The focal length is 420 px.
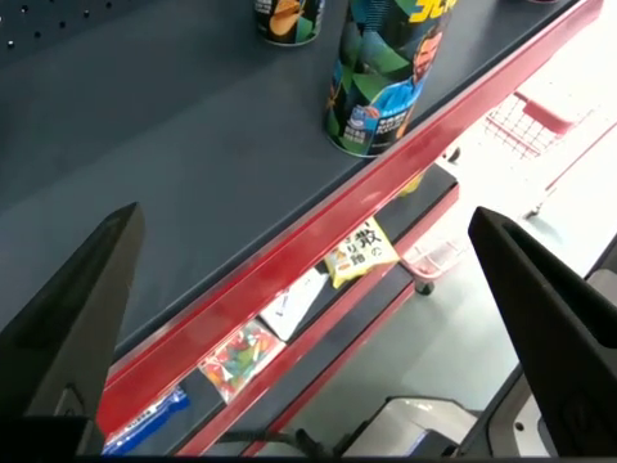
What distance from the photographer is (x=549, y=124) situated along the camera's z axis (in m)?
0.732

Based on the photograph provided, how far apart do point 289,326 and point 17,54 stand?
0.493m

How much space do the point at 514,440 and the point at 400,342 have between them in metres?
0.892

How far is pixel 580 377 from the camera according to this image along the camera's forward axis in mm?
86

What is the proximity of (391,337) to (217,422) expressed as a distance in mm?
756

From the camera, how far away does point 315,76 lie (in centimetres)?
37.9

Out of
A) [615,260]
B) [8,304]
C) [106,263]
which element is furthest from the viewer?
[615,260]

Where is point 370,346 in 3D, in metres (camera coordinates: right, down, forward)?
(0.176, 0.333, 1.220)

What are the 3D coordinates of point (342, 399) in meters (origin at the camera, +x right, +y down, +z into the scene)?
(0.090, 0.454, 1.135)

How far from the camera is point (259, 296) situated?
0.952 feet

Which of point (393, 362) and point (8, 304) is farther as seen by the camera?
point (393, 362)

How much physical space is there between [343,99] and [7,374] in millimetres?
285

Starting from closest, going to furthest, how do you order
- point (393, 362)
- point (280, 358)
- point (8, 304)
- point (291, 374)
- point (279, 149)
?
point (8, 304) < point (279, 149) < point (280, 358) < point (291, 374) < point (393, 362)

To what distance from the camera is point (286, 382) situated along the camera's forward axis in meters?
1.008

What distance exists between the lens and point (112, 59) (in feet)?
1.202

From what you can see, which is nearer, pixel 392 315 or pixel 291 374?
pixel 291 374

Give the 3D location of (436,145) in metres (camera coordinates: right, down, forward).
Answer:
(0.114, -0.076, 0.388)

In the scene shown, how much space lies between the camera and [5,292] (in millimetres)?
243

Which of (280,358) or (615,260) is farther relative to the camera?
(280,358)

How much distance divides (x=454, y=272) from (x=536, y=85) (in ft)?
2.480

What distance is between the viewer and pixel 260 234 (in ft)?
0.930

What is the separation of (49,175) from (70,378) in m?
0.268

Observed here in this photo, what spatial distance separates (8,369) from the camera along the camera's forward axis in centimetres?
6.9
